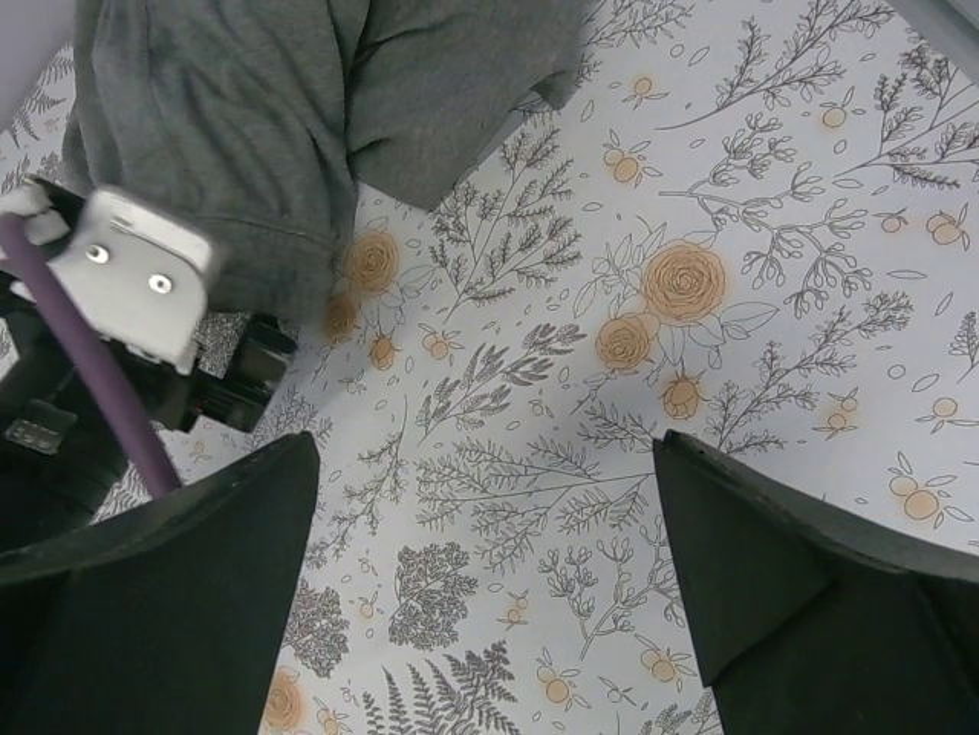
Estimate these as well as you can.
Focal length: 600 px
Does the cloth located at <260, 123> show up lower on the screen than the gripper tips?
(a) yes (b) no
b
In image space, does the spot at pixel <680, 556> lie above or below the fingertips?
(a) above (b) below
b
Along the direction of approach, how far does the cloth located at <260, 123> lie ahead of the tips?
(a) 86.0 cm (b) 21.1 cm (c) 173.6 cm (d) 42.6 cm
b
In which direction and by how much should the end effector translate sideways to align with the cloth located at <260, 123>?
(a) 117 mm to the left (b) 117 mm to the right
a
